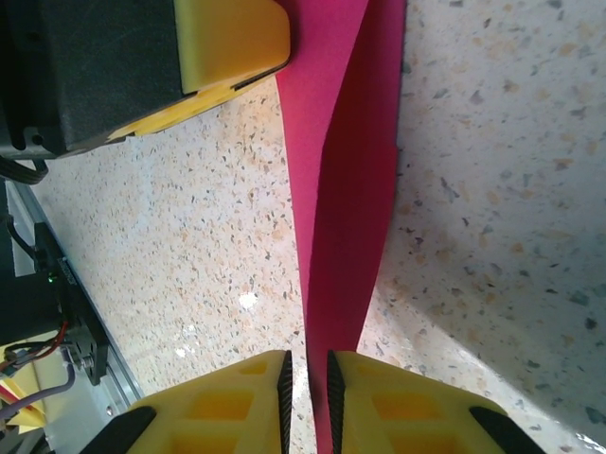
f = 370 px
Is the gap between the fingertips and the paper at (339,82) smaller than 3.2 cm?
No
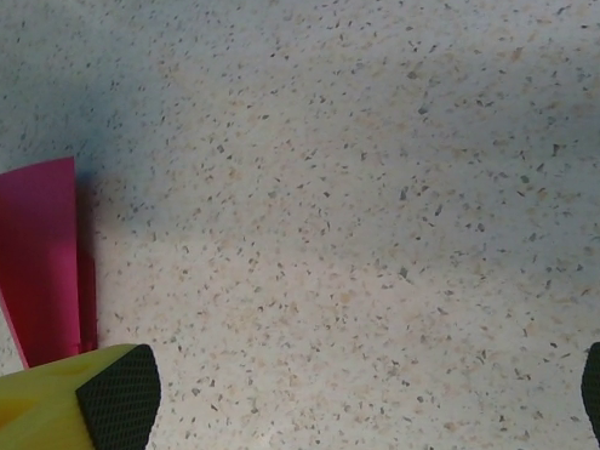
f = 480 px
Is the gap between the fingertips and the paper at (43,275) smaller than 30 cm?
Yes
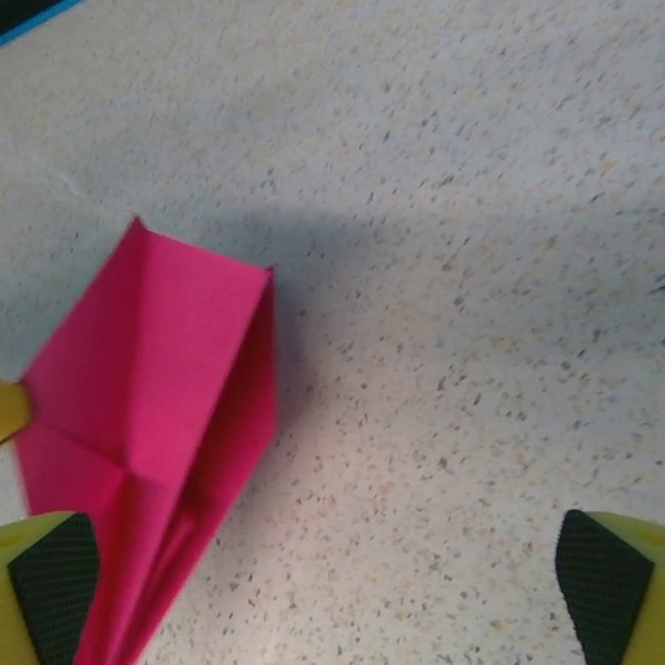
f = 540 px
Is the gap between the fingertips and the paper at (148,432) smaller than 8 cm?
No
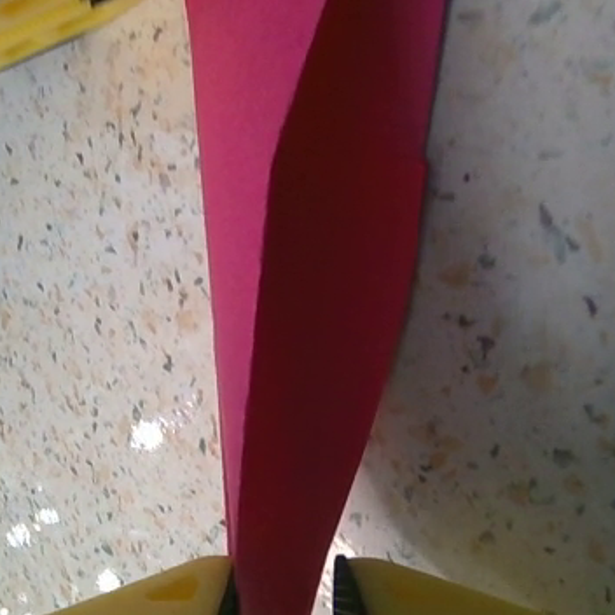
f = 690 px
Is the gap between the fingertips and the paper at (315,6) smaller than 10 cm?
Yes
